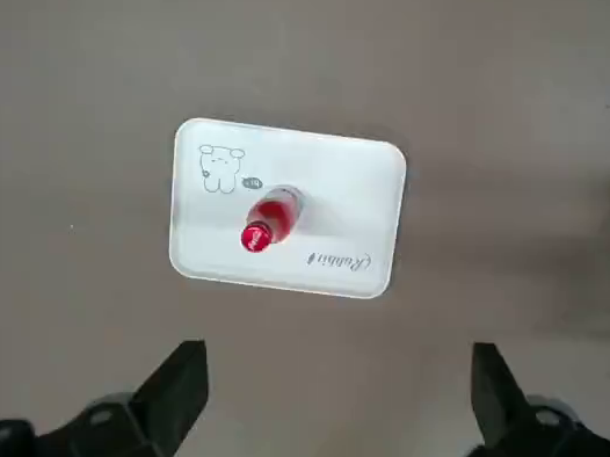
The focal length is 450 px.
The straight-line distance between the gripper tips and the red cap is 30.0 centimetres.
